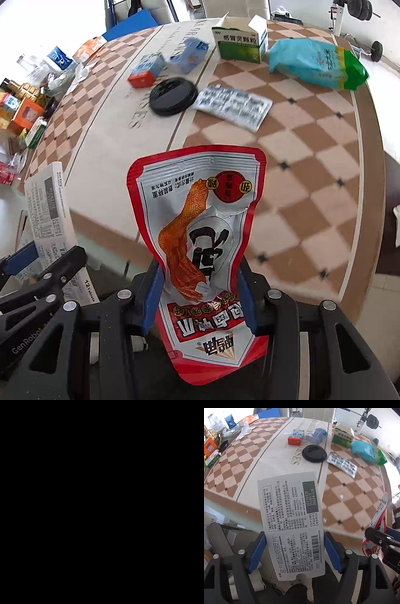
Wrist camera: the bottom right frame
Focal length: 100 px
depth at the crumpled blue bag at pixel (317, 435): 30 cm.
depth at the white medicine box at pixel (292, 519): 11 cm.
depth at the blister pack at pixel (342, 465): 28 cm.
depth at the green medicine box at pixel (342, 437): 28 cm.
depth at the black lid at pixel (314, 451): 29 cm.
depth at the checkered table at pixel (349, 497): 25 cm.
